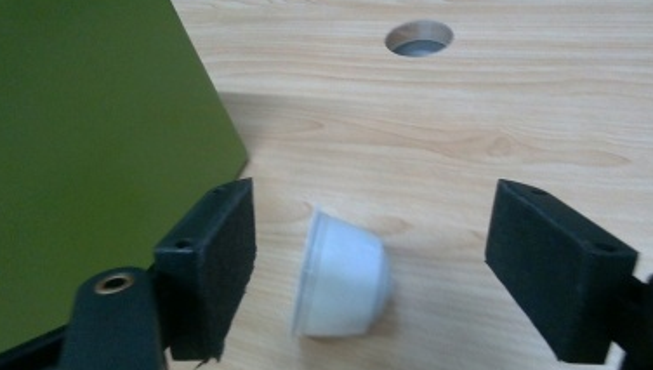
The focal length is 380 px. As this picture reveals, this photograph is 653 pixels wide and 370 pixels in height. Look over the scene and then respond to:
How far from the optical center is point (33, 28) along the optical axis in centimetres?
11.5

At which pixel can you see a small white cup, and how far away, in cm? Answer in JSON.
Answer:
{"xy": [342, 275], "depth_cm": 12.8}

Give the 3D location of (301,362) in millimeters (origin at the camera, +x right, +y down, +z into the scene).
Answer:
(-10, 72, 151)

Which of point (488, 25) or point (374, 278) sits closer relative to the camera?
point (374, 278)

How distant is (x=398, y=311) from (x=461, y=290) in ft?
0.091

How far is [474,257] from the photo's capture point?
6.47 inches

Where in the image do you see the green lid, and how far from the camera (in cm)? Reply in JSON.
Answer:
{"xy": [80, 155], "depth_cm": 13.3}

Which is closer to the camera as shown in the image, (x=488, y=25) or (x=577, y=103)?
(x=577, y=103)

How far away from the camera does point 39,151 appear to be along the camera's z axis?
0.121 metres

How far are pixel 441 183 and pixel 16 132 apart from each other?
0.566 ft

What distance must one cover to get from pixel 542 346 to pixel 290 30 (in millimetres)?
297

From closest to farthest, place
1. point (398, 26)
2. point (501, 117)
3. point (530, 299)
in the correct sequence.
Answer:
point (530, 299) < point (501, 117) < point (398, 26)

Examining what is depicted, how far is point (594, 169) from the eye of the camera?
18.0 centimetres

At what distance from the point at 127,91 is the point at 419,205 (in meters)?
0.138

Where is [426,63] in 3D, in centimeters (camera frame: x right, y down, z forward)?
(7.0, -8.5, 26.2)

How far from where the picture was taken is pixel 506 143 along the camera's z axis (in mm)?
202

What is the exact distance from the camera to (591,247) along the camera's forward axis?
6.8 cm

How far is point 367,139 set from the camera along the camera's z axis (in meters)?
0.226

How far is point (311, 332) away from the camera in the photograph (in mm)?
135
